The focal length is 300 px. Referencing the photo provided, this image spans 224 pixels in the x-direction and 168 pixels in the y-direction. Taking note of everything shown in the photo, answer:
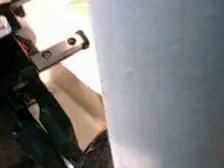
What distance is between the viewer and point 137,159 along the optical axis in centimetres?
5.9

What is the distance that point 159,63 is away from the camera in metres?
0.046

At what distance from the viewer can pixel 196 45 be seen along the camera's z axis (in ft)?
0.138

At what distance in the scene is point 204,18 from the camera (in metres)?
0.040

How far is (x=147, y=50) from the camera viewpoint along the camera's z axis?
0.151 feet

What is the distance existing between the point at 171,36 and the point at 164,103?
0.012 metres

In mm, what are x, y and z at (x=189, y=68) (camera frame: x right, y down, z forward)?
(12, -3, 44)

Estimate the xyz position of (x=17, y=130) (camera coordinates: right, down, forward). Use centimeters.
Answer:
(-7.3, 3.7, 24.1)

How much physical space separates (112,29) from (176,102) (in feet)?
0.052

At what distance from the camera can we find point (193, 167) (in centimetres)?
5.3

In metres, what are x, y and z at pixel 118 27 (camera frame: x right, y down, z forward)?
(0.001, -0.009, 0.048)

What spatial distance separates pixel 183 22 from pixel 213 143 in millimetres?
22

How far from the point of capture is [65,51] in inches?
10.42

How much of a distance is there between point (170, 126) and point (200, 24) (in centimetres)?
1.9

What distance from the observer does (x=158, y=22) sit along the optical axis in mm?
43

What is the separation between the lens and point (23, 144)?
0.239 m
